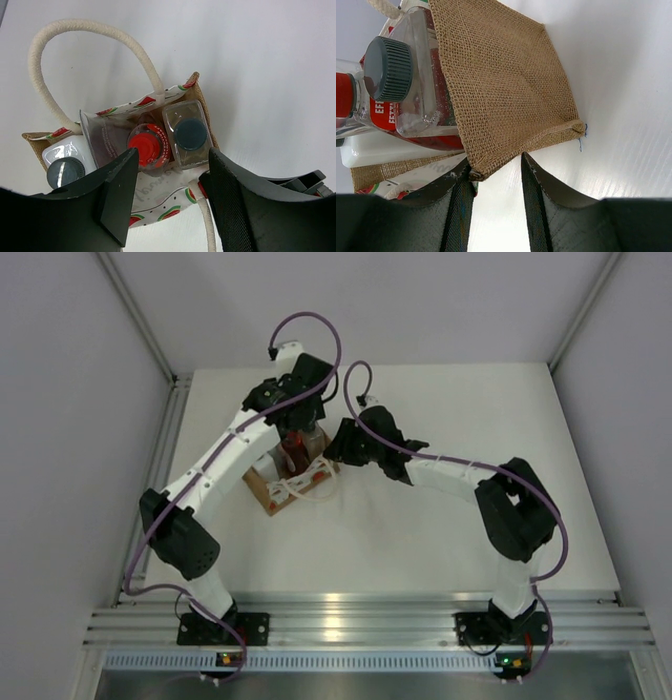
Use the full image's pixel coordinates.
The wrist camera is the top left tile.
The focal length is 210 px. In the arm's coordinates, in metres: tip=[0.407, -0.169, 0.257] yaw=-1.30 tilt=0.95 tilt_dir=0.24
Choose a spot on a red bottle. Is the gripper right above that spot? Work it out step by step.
Red bottle: pixel (145, 148)
Going straight down, the gripper lands at: (170, 149)
Offset right in the image ≈ -0.022 m
Offset up in the image ≈ 0.002 m
Image right, in the arm's axes = (cos(yaw), sin(yaw)) = (cos(-1.30), sin(-1.30)) = (0.267, -0.964)
Image up, in the arm's axes = (-sin(yaw), cos(yaw)) = (0.964, 0.267)
Move = offset right * image right + offset up * image up = -0.022 * (0.267, -0.964) + 0.002 * (0.964, 0.267) = (-0.004, 0.022) m
Goal = tip + move = (0.407, -0.169) + (-0.004, 0.022) = (0.403, -0.147) m
Length of the move = sqrt((-0.004)^2 + 0.022^2) = 0.022 m
Lined up (within 0.02 m)? 0.022 >= 0.02, so no
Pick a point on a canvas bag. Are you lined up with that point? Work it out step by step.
Canvas bag: pixel (198, 95)
Going straight down, the gripper lands at: (170, 149)
Offset right in the image ≈ 0.034 m
Offset up in the image ≈ 0.061 m
Image right, in the arm's axes = (cos(yaw), sin(yaw)) = (cos(-1.30), sin(-1.30)) = (0.267, -0.964)
Image up, in the arm's axes = (-sin(yaw), cos(yaw)) = (0.964, 0.267)
Move = offset right * image right + offset up * image up = 0.034 * (0.267, -0.964) + 0.061 * (0.964, 0.267) = (0.068, -0.016) m
Goal = tip + move = (0.407, -0.169) + (0.068, -0.016) = (0.475, -0.185) m
Length of the move = sqrt(0.068^2 + (-0.016)^2) = 0.070 m
Lined up (within 0.02 m)? 0.070 >= 0.02, so no
